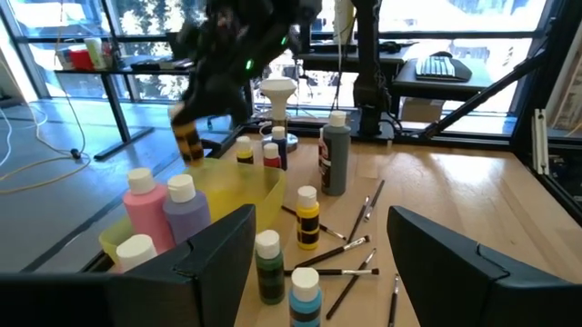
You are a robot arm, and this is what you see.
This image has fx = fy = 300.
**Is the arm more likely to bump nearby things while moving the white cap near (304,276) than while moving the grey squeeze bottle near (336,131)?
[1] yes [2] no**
[2] no

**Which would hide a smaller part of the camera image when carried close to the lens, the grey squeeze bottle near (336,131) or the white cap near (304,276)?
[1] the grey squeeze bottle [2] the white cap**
[2] the white cap

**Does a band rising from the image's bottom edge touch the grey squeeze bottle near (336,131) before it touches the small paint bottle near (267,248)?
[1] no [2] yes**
[1] no

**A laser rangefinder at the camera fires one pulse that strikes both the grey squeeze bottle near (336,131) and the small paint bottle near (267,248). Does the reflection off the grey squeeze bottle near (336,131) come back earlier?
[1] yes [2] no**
[2] no

